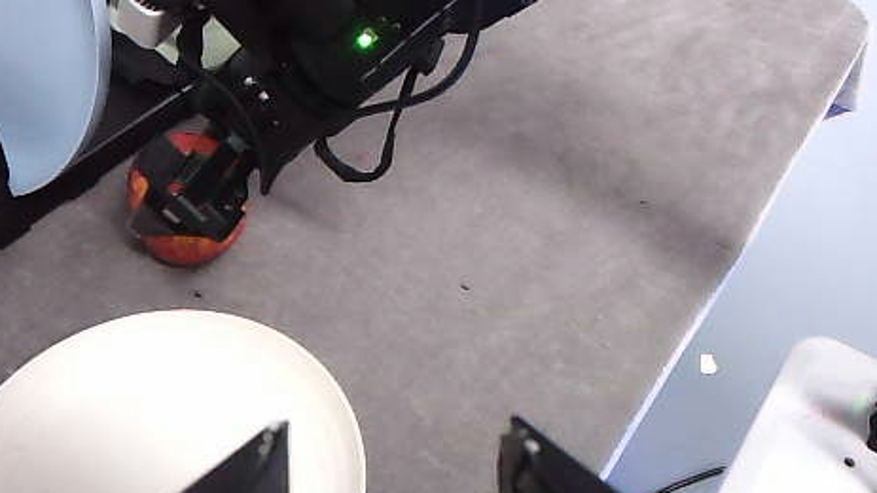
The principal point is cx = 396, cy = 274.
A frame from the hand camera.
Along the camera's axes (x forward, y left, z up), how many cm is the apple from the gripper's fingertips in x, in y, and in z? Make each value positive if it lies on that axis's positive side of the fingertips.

(39.6, 13.2, 4.4)

